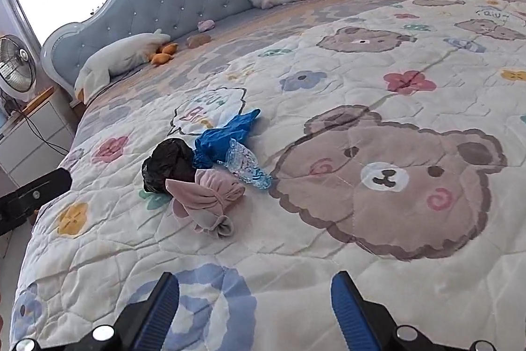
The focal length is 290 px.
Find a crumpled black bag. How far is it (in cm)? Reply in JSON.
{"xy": [167, 166], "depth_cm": 29.3}
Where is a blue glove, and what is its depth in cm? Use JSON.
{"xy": [223, 137], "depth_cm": 33.9}
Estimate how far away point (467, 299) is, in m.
0.141
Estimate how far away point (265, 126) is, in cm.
37.2
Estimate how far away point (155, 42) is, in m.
1.437
